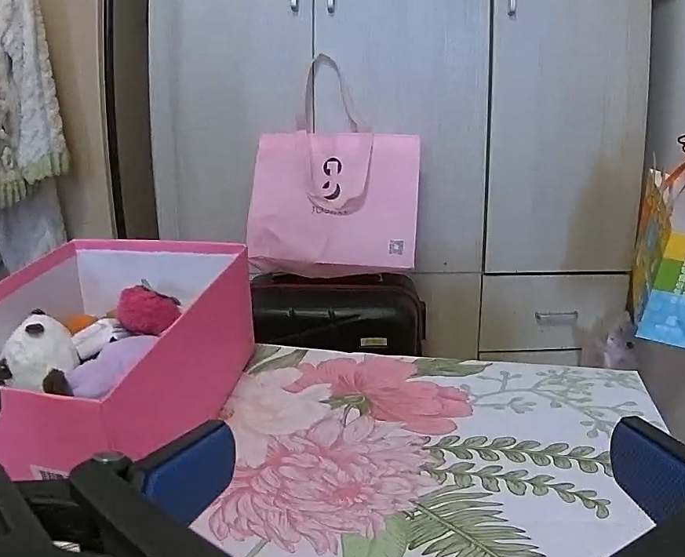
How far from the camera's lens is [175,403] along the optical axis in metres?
0.38

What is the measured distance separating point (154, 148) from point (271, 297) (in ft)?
1.38

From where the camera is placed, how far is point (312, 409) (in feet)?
1.57

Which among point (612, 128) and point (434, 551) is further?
point (612, 128)

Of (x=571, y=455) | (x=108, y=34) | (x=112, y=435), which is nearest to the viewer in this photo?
(x=112, y=435)

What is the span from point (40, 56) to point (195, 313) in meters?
1.04

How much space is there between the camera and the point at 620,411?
0.46 m

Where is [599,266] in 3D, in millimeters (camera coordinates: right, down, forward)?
(560, -29, 1200)

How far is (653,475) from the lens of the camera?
0.10 metres

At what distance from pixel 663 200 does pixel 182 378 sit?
76.4 cm

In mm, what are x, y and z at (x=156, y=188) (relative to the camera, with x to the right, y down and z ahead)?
(-401, -191, 1203)

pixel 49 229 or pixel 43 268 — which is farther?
pixel 49 229

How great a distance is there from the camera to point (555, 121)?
110.3cm

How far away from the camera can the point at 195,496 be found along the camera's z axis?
0.11 m

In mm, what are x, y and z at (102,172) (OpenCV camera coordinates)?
(-585, -255, 1317)

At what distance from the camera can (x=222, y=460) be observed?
119 mm

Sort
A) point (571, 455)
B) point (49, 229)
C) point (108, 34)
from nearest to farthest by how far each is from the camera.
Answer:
point (571, 455) → point (108, 34) → point (49, 229)

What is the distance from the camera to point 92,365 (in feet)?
1.45

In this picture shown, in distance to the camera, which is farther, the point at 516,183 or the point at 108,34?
the point at 516,183

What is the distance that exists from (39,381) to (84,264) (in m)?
0.18

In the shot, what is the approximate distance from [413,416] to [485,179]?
0.79m

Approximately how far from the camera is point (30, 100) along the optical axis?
111.3 centimetres

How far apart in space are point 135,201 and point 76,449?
1.20m
